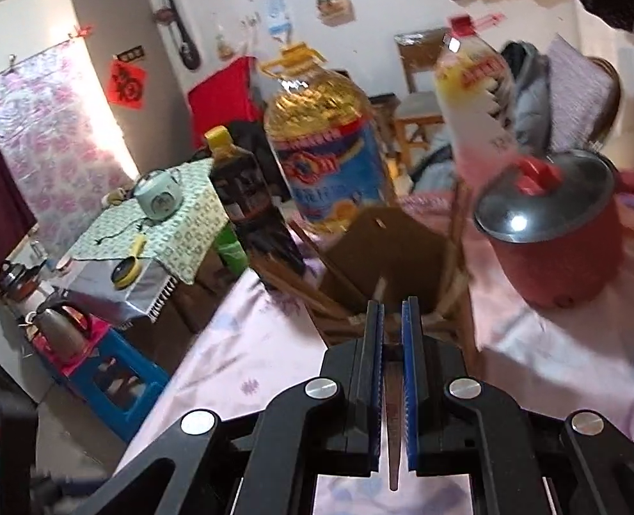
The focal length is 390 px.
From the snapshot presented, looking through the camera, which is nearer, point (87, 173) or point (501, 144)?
point (501, 144)

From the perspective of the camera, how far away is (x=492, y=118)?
436mm

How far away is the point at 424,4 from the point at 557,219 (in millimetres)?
2248

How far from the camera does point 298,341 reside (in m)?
0.533

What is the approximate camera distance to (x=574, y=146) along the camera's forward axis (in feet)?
2.579

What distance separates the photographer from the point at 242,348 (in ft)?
1.842

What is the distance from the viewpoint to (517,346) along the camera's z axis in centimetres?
38.7

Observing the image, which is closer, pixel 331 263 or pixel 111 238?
pixel 331 263

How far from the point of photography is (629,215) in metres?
0.409

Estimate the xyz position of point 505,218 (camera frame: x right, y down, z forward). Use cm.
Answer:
(19.4, -3.8, 37.4)

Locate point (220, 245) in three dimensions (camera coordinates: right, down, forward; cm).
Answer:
(-50.3, -5.1, 200.4)

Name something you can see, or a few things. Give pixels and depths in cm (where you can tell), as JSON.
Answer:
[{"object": "red pot", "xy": [554, 225], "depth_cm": 32.2}, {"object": "thin wooden chopstick", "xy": [392, 417]}, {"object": "large oil jug", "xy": [324, 148], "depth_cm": 54.0}]

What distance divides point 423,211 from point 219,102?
97.36 inches

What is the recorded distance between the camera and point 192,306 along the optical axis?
2.058 metres

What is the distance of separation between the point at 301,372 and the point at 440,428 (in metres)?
0.432

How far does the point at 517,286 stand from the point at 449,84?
0.262 m

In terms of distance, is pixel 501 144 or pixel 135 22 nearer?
pixel 501 144

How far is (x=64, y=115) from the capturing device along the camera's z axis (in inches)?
80.24
